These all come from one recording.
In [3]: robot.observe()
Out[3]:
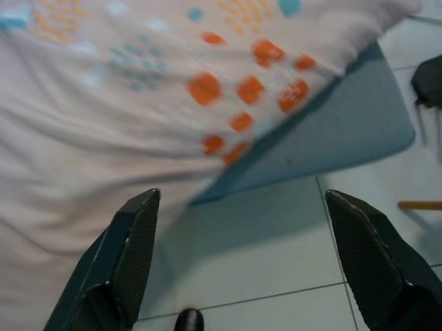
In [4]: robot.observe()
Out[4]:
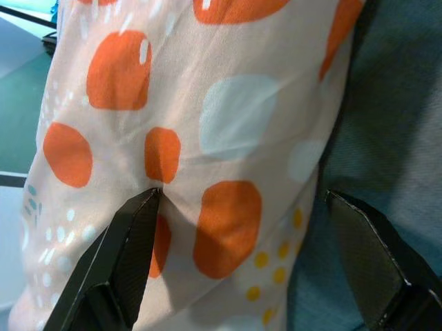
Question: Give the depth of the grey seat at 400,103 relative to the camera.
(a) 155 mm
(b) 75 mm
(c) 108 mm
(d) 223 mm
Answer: c

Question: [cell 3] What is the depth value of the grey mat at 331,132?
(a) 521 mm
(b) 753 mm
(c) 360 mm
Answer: c

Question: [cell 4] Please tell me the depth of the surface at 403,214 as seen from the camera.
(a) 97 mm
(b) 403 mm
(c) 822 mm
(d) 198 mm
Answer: a

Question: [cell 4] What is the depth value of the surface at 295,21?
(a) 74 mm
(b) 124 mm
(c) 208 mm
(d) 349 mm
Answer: a

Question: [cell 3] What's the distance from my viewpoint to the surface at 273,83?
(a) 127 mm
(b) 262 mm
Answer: b

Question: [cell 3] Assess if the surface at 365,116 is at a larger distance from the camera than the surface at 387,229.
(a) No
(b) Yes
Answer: b

